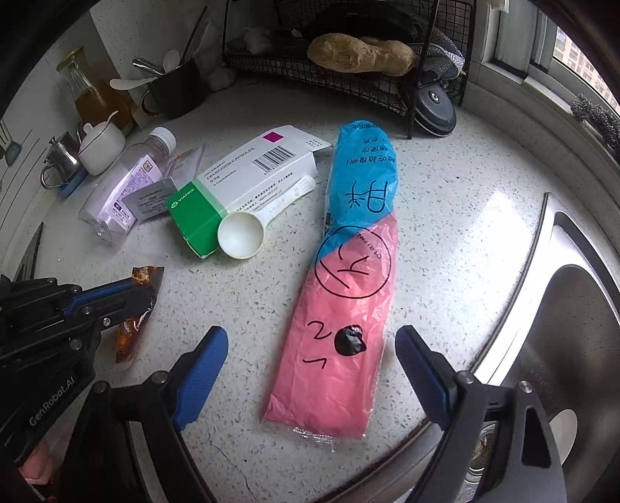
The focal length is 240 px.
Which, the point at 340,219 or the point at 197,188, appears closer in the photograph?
the point at 340,219

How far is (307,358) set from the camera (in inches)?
4.38

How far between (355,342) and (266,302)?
0.060m

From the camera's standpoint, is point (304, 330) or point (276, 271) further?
point (276, 271)

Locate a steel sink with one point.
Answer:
(554,310)

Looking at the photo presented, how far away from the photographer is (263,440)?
104 millimetres

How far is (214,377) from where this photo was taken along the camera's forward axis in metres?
0.094

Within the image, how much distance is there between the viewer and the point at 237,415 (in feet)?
0.369

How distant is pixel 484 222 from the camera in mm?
147

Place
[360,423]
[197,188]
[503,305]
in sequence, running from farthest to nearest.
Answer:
[197,188] > [503,305] > [360,423]

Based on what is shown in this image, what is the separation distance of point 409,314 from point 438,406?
68 millimetres

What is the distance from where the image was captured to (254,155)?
16.8cm

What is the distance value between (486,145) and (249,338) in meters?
0.298

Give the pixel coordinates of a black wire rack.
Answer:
[349,77]

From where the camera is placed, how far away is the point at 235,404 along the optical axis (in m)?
0.116

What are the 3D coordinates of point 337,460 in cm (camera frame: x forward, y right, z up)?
(9.5, 1.4, -10.7)

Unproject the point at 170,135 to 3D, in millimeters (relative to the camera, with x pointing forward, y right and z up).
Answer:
(205, -161, 146)

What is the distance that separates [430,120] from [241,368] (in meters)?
0.260

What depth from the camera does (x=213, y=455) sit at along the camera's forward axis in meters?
0.100
